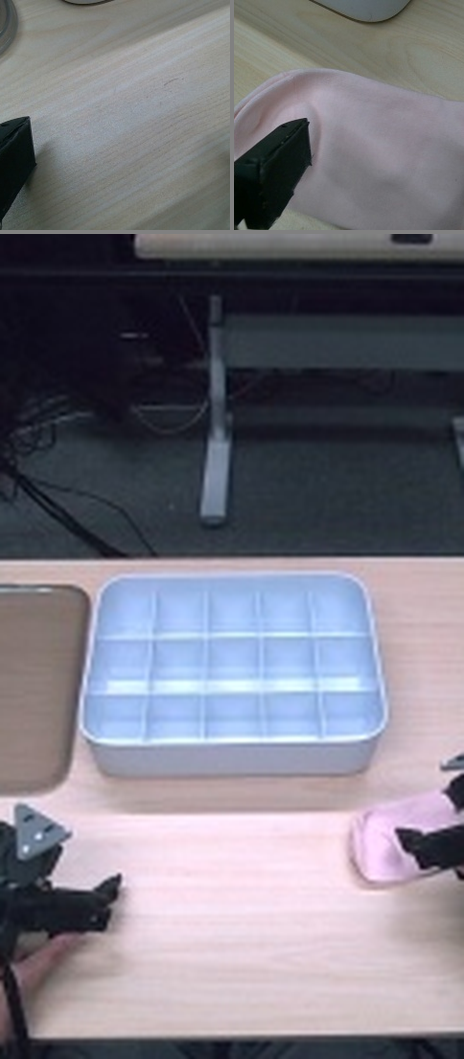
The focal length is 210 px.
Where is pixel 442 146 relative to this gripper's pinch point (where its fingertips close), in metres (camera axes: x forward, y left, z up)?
(0.004, -0.028, -0.012)

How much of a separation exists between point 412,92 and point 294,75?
0.07m

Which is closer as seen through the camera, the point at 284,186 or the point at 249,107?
the point at 284,186

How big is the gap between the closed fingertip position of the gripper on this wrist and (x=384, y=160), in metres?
0.02

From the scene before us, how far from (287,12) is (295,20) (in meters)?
0.01

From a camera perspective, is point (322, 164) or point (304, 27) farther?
point (304, 27)

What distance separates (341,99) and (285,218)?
2.89 inches

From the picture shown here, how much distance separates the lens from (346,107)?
12.9 centimetres

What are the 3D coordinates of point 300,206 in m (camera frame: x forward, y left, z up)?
(0.118, 0.026, -0.050)

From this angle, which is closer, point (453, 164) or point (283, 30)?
point (453, 164)

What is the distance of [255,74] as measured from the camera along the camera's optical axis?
154 millimetres

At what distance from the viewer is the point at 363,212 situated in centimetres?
11.1

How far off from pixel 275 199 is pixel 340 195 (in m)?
0.05

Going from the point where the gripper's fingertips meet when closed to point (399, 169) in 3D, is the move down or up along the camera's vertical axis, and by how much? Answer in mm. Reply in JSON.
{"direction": "down", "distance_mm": 24}

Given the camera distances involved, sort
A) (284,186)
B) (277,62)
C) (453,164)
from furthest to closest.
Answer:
(277,62), (453,164), (284,186)

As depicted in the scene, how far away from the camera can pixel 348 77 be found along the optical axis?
0.441 feet

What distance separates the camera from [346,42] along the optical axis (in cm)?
15.0

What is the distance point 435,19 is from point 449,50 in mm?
28

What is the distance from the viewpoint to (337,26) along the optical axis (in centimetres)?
15.6

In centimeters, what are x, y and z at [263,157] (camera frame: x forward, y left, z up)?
(6.5, 2.5, -1.2)

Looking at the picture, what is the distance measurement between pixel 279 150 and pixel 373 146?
6.0cm

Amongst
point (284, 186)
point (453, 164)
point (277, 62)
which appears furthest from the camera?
point (277, 62)

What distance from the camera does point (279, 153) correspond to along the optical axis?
0.233 feet

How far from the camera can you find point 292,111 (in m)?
0.12

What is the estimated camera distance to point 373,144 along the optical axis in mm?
119

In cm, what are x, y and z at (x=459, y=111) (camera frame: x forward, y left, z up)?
(11.8, -6.7, 0.2)

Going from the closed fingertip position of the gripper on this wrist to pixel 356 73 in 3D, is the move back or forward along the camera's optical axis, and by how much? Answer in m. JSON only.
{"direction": "forward", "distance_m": 0.030}
